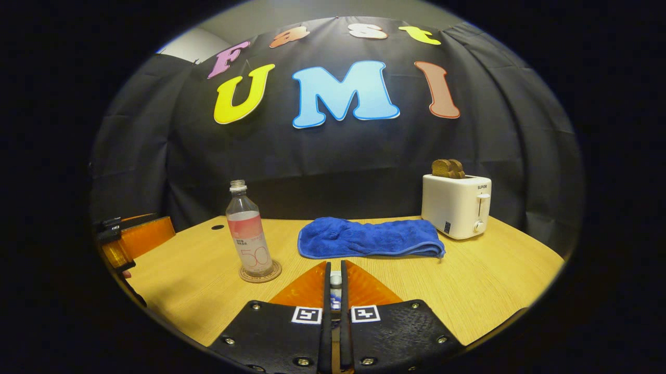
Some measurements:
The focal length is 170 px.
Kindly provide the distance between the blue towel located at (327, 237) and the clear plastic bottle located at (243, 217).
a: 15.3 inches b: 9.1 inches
b: 9.1 inches
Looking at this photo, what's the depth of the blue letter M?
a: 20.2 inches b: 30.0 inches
a: 20.2 inches
